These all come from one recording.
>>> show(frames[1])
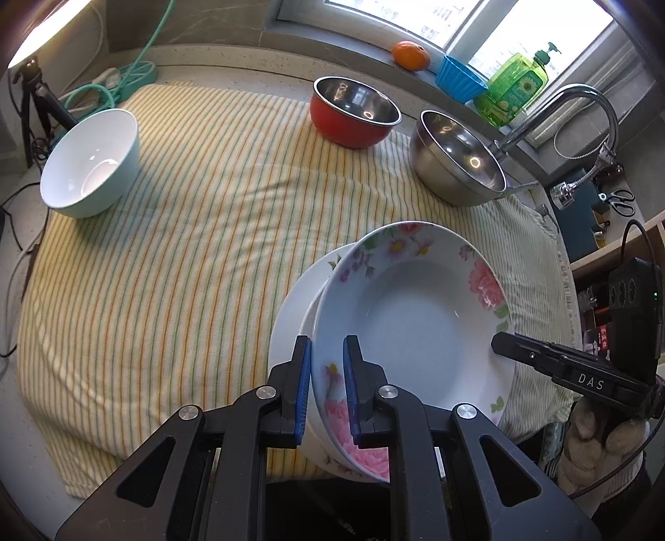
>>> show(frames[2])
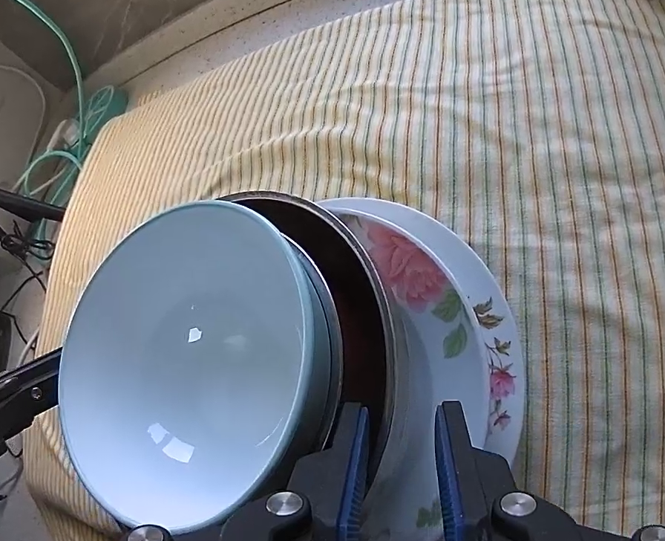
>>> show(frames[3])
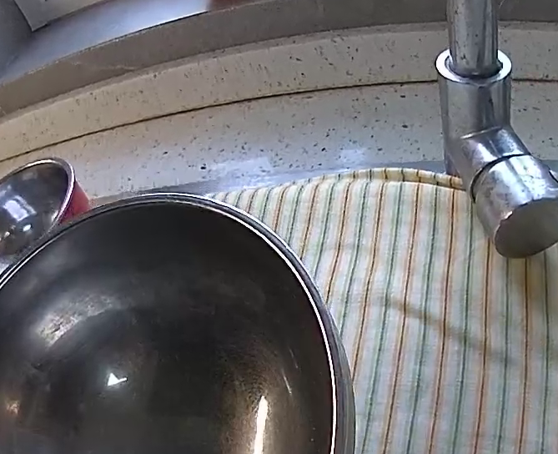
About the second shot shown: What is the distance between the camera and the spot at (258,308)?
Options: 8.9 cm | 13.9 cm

13.9 cm

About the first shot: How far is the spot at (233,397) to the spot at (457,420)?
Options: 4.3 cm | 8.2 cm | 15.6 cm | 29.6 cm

15.6 cm

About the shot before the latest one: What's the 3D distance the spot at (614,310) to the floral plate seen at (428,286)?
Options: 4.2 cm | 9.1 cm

9.1 cm

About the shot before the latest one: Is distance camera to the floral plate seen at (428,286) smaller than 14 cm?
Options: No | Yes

No

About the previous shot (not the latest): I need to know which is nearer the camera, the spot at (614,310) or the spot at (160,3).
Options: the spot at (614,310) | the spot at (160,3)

the spot at (614,310)

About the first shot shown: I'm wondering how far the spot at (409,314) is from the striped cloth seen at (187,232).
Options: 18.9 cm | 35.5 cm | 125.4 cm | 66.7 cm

18.9 cm

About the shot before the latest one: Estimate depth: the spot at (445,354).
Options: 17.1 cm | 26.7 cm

17.1 cm

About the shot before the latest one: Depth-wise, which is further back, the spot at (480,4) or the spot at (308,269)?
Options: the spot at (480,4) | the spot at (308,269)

the spot at (480,4)

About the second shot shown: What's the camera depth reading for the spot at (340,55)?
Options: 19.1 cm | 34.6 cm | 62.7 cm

34.6 cm

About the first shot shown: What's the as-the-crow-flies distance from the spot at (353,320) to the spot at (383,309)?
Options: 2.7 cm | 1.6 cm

2.7 cm

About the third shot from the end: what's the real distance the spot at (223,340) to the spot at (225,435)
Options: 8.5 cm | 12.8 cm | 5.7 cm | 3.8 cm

12.8 cm

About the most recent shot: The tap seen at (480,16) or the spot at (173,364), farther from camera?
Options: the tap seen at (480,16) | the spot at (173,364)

the tap seen at (480,16)

